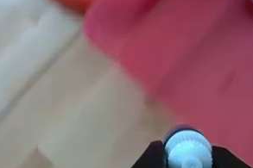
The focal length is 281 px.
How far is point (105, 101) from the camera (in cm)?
27.3
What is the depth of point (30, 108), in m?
0.273
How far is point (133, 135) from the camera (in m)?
0.266
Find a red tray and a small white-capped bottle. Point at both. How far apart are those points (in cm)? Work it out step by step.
Red tray: pixel (232, 79), depth ≈ 26.7 cm
Small white-capped bottle: pixel (187, 157), depth ≈ 8.9 cm
Offset across the image ≈ 7.2 cm
Depth offset = 26.7 − 8.9 = 17.8 cm
Total distance = √(offset across the image² + depth offset²) = √(7.2² + 17.8²) = 19.2 cm
